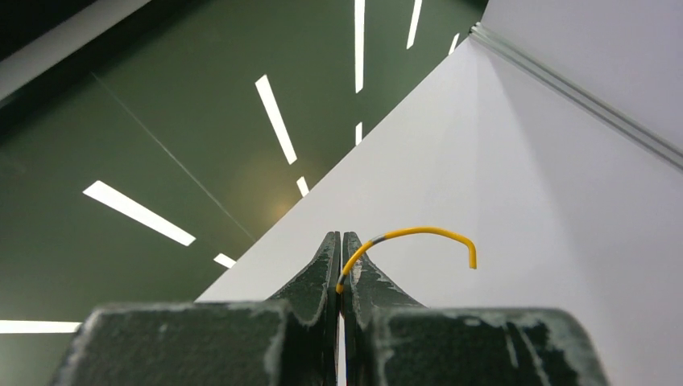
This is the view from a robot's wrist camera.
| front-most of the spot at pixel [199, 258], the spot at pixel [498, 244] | the spot at pixel [498, 244] |
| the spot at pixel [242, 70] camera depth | 149 cm |
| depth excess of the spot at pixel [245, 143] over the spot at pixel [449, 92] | 77 cm |
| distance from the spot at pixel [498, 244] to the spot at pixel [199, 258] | 151 cm |
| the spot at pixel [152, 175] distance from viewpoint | 141 cm |
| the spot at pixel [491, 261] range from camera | 76 cm |
